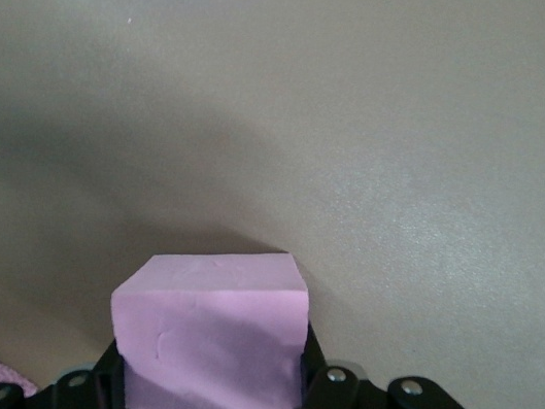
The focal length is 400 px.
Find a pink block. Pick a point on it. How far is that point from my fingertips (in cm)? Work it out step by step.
Where the fingertips would meet: pixel (218, 335), depth ≈ 16.4 cm
Pink block: pixel (211, 328), depth ≈ 12.0 cm
Ahead = object depth - fingertip depth = 12.0 - 16.4 = -4.4 cm
Right of the fingertips ≈ 0.1 cm
Down from the fingertips ≈ -1.8 cm
Distance = sqrt(ahead^2 + right^2 + down^2) = sqrt((-4.4)^2 + 0.1^2 + (-1.8)^2) = 4.8 cm
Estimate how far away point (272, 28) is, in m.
0.177
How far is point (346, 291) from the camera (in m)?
0.180
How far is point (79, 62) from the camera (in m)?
0.181
